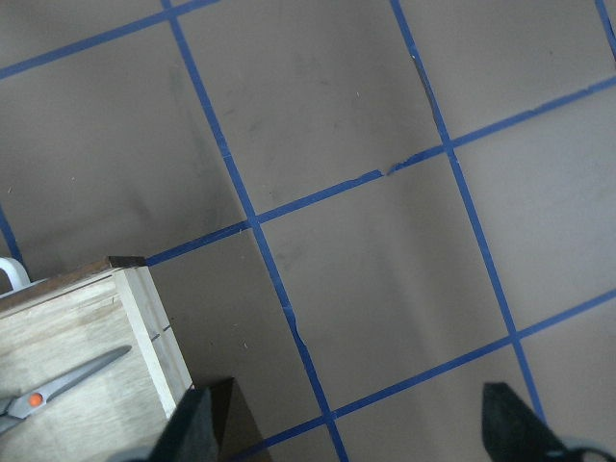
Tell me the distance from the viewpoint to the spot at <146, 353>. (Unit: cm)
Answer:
approximately 32.4 cm
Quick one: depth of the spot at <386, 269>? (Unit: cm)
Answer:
approximately 51.5 cm
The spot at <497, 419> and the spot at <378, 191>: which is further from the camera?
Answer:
the spot at <378, 191>
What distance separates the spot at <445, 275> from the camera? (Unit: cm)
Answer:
approximately 52.2 cm
